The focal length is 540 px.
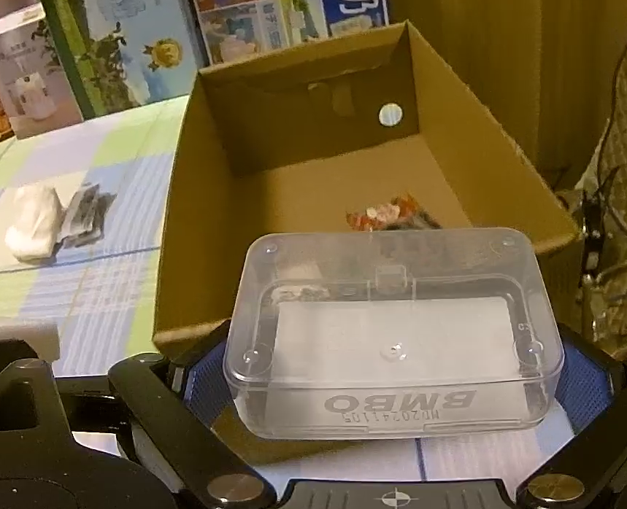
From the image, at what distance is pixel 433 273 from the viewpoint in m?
0.13

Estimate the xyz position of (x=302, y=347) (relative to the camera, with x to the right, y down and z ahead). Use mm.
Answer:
(-3, 20, 116)

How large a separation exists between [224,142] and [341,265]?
43.9 centimetres

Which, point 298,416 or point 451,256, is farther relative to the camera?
point 451,256

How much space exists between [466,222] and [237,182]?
0.790 ft

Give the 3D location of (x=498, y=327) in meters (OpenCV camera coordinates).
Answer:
(0.040, 0.017, 0.114)

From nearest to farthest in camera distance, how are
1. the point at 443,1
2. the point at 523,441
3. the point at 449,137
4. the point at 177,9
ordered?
1. the point at 523,441
2. the point at 449,137
3. the point at 177,9
4. the point at 443,1

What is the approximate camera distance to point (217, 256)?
16.34 inches

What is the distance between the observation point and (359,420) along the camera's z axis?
11.0cm

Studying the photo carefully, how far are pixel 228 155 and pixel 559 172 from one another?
0.76 meters

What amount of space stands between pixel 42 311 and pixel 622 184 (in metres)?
0.88

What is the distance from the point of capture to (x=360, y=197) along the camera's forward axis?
50.9cm

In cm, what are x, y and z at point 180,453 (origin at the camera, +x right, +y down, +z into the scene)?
(-1.9, 2.7, 7.0)

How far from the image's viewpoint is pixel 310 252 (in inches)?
5.37

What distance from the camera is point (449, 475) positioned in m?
0.29

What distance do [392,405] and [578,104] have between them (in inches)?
39.70

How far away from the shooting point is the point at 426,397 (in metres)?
0.11

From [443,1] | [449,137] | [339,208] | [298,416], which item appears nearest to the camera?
[298,416]

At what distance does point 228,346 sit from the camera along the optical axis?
0.12 metres

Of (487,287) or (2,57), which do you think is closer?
(487,287)

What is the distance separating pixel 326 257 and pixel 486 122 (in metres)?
0.24

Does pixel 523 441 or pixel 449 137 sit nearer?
pixel 523 441

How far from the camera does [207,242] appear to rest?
402 mm
